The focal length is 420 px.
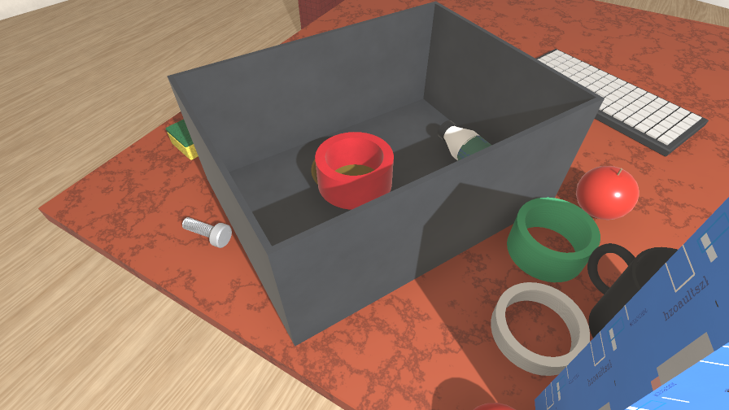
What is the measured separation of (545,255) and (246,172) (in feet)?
1.38

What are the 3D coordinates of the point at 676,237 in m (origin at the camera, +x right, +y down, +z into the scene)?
(0.408, 0.043, 0.547)

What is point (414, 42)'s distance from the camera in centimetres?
65.5

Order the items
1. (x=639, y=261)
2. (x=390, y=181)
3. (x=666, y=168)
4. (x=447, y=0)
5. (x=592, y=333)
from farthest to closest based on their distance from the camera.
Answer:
(x=447, y=0) → (x=666, y=168) → (x=390, y=181) → (x=592, y=333) → (x=639, y=261)

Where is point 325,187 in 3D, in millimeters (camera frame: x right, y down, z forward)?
(-51, -22, 536)

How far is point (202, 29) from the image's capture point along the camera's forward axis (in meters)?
2.34

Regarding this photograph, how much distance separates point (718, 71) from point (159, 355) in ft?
4.71

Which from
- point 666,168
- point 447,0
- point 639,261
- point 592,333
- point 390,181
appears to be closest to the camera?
point 639,261

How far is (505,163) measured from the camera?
0.43 m

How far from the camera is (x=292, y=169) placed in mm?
628

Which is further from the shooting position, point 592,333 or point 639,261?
point 592,333

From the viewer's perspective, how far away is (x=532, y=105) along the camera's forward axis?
1.787ft

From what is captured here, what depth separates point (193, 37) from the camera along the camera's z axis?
228.3 centimetres

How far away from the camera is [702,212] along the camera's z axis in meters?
0.58

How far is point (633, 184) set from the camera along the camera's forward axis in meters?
0.53

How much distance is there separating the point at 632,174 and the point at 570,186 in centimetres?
10.4

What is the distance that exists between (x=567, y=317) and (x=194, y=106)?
20.03 inches

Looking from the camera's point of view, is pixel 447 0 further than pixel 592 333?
Yes

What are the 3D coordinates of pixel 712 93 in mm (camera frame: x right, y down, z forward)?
(639, -204, 768)

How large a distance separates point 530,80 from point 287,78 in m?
0.32

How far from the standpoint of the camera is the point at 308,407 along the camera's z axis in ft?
3.36

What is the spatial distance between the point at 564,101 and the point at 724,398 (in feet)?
1.20

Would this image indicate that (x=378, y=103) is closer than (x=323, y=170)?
No
